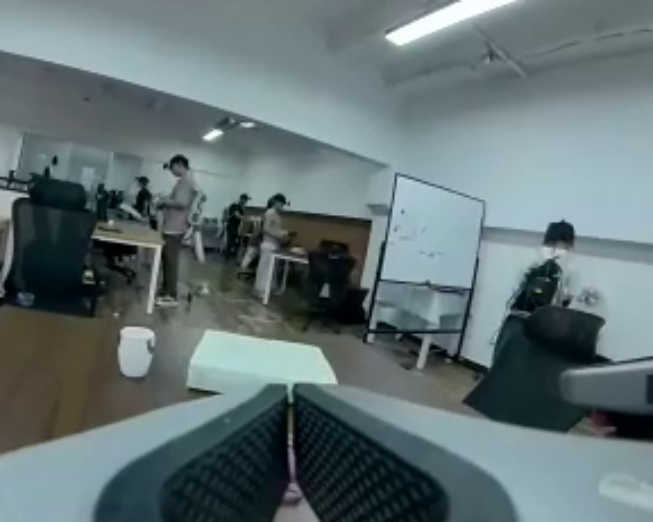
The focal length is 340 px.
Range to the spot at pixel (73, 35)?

2.09 metres

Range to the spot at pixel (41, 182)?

1.61 metres

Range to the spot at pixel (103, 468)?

0.06 metres

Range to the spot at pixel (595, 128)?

2.44 metres

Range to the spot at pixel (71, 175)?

3.93 metres

